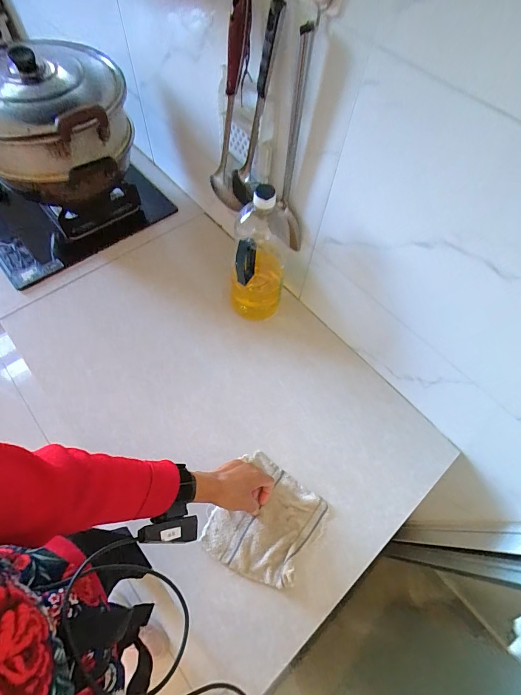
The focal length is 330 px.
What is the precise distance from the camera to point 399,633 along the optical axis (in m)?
0.941

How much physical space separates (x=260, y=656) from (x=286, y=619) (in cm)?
5.9

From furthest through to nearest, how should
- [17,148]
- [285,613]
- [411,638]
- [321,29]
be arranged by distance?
1. [411,638]
2. [17,148]
3. [285,613]
4. [321,29]

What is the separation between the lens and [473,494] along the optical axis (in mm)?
714

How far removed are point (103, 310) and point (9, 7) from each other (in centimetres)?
124.3

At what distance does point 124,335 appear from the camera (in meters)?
0.715

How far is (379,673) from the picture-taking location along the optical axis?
0.917m

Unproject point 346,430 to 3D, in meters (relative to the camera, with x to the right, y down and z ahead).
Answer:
(0.161, 0.156, 0.625)

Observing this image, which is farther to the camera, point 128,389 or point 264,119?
point 128,389

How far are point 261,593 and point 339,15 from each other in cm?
75.2

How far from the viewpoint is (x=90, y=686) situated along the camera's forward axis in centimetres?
32.6

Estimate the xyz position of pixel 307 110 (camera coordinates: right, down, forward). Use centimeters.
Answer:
(6.6, -33.0, 46.6)

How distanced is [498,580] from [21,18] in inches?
77.52

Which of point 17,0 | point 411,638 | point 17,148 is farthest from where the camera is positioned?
point 17,0

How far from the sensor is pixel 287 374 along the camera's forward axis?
666 mm

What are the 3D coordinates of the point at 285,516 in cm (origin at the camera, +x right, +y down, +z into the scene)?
(4.1, 28.0, 55.2)

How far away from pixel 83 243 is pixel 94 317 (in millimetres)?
359

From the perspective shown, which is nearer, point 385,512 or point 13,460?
point 13,460

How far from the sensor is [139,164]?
90.8 centimetres

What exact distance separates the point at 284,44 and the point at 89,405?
65.3 cm

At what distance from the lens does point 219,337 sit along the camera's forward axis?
71.5 centimetres

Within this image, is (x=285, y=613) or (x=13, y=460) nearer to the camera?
(x=13, y=460)

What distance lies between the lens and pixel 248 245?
561mm
